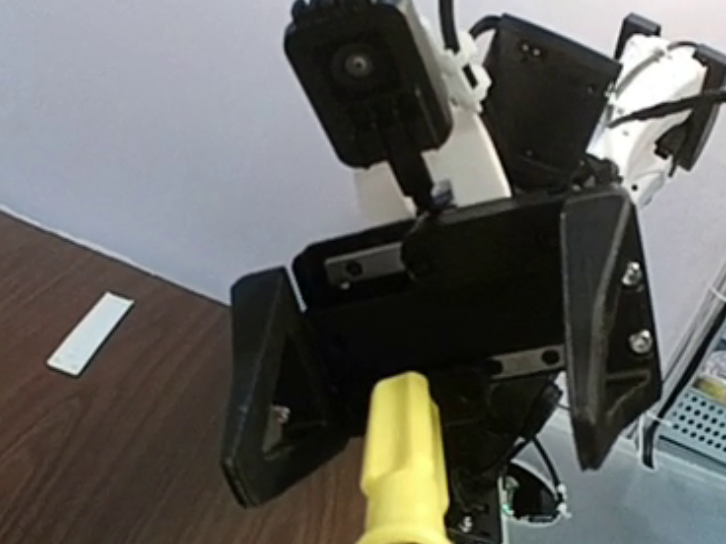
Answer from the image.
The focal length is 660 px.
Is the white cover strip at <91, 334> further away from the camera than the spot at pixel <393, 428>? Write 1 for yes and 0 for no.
1
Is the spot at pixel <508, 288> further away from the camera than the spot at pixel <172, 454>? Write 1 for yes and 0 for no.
0
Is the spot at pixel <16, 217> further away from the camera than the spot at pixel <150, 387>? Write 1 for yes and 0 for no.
1
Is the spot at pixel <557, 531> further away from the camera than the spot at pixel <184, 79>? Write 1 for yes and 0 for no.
0
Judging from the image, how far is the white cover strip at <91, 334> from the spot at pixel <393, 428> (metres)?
0.497
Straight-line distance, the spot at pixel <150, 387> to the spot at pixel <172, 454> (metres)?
0.085
